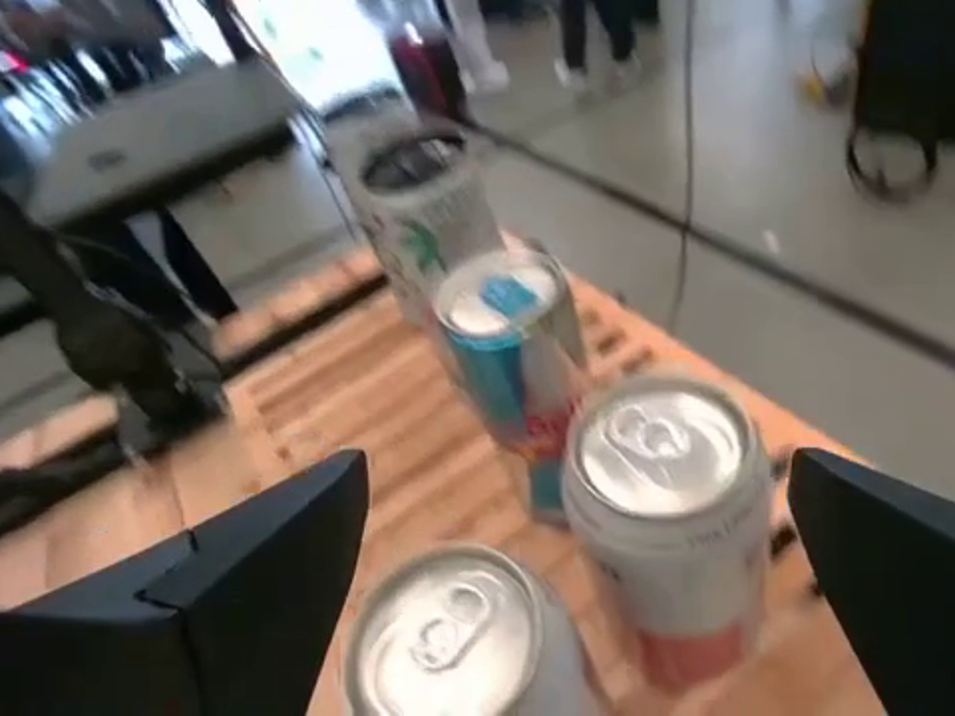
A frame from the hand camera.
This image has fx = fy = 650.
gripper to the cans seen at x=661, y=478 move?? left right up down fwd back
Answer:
right: 3cm / down: 4cm / forward: 7cm
